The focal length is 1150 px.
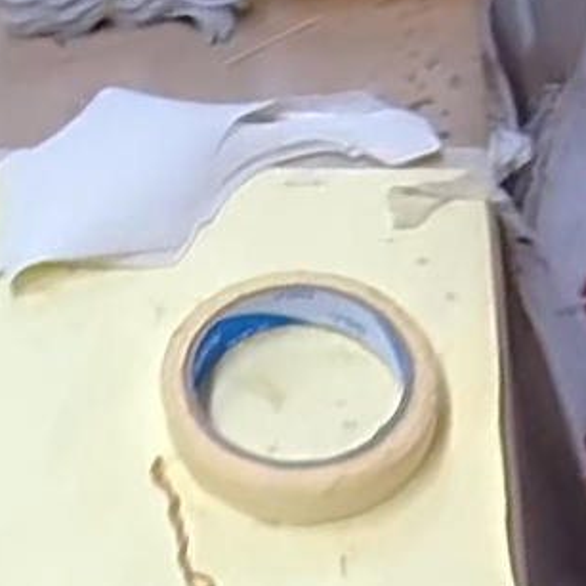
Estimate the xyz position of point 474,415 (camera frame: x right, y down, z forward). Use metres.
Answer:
(0.064, 0.044, 0.416)

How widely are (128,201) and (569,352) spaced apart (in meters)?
0.248

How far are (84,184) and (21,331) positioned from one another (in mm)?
78

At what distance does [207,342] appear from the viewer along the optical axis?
0.432 meters

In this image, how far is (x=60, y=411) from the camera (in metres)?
0.428

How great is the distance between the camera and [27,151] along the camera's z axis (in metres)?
0.510

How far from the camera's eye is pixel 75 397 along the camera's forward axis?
433 mm

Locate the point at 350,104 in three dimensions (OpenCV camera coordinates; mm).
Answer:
(25, -85, 526)

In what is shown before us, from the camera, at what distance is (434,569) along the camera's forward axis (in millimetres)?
380

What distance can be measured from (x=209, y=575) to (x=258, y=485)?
0.035 metres

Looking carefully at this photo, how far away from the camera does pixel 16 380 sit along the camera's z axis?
43.6cm

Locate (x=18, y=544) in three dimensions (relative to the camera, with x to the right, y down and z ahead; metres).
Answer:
(-0.095, 0.088, 0.391)

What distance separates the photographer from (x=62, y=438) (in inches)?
16.58

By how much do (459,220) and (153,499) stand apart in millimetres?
176

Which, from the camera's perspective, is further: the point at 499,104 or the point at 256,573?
the point at 499,104

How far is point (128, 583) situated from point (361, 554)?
79 millimetres

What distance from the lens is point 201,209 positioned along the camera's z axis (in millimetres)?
490

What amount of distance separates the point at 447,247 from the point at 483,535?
0.439 ft

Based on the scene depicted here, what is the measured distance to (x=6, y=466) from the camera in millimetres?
411
